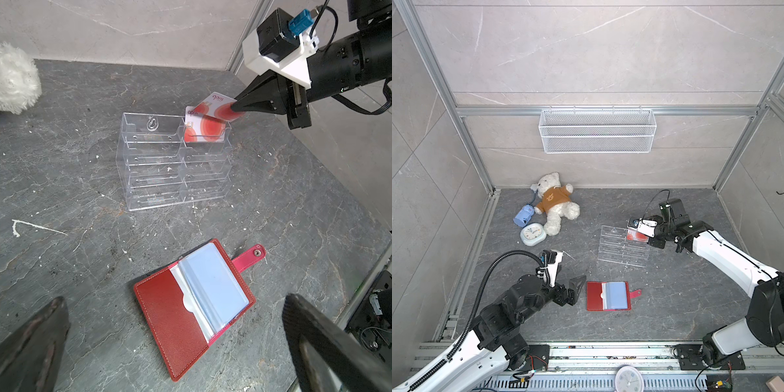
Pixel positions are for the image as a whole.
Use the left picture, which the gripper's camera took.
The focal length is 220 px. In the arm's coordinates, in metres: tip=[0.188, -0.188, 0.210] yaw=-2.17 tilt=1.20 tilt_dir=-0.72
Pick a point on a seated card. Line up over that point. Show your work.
Seated card: pixel (204, 130)
Spot straight below the gripper: (119, 359)
Gap right in the image ≈ 0.089 m
Gap up in the image ≈ 0.306 m
Image right, in the arm's axes = (cos(yaw), sin(yaw)) = (cos(-2.17), sin(-2.17)) = (-0.564, -0.826)
Image up, in the arm's axes = (-sin(yaw), cos(yaw)) = (0.826, -0.564)
Move = gap right * image right + gap up * image up = 0.089 * (-0.564, -0.826) + 0.306 * (0.826, -0.564) = (0.203, -0.246) m
Target = tip + move = (0.188, -0.188) + (0.203, -0.246) = (0.391, -0.434) m
Distance to move = sqrt(0.203^2 + (-0.246)^2) = 0.319 m
Already lined up (within 0.02 m)? 0.319 >= 0.02, so no
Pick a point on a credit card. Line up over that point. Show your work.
Credit card: pixel (218, 101)
Spot straight below the gripper: (119, 359)
Gap right in the image ≈ 0.082 m
Gap up in the image ≈ 0.281 m
Image right, in the arm's axes = (cos(yaw), sin(yaw)) = (cos(-2.17), sin(-2.17)) = (-0.564, -0.826)
Image up, in the arm's axes = (-sin(yaw), cos(yaw)) = (0.826, -0.564)
Move = gap right * image right + gap up * image up = 0.082 * (-0.564, -0.826) + 0.281 * (0.826, -0.564) = (0.186, -0.226) m
Target = tip + move = (0.188, -0.188) + (0.186, -0.226) = (0.374, -0.414) m
Distance to move = sqrt(0.186^2 + (-0.226)^2) = 0.293 m
Already lined up (within 0.02 m)? 0.293 >= 0.02, so no
